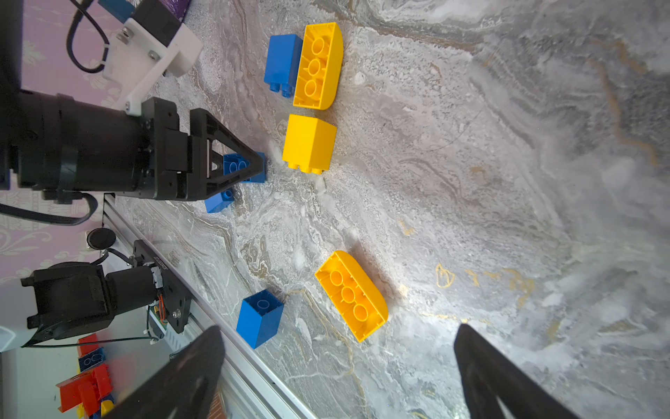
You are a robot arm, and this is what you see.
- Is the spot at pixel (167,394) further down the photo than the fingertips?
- Yes.
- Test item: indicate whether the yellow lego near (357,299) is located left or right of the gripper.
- Easy: right.
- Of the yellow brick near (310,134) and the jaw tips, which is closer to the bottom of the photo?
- The jaw tips are nearer the bottom of the photo than the yellow brick near (310,134).
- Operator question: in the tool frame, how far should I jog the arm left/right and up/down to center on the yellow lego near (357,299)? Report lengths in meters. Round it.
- Move the gripper 0.02 meters right and 0.06 meters down.
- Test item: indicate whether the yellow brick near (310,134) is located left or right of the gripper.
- Easy: left.
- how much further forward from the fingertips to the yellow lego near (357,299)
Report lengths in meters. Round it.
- About 0.08 meters along the axis.
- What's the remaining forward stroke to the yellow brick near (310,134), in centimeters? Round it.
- The yellow brick near (310,134): 14 centimeters.
